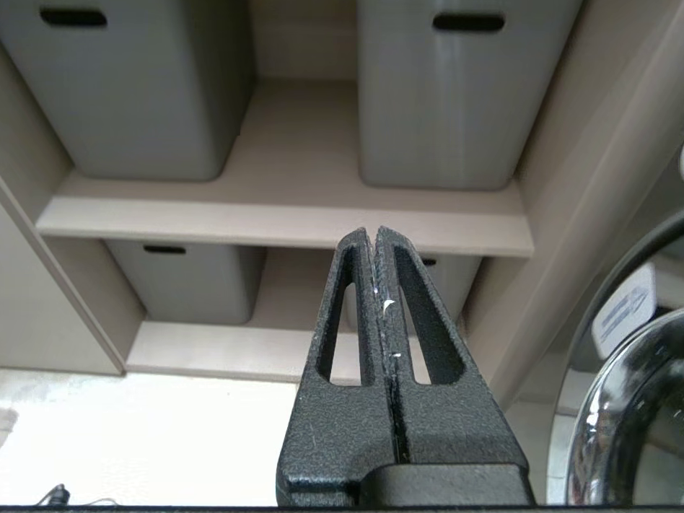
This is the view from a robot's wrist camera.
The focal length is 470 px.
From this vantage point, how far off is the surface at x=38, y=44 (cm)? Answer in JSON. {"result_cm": 54.4}
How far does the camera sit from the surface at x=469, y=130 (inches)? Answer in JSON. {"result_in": 24.5}
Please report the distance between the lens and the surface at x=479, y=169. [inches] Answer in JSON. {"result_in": 26.5}
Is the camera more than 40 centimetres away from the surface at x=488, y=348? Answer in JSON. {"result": true}
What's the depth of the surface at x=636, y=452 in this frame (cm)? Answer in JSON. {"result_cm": 44.4}
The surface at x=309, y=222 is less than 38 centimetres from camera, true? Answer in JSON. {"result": false}
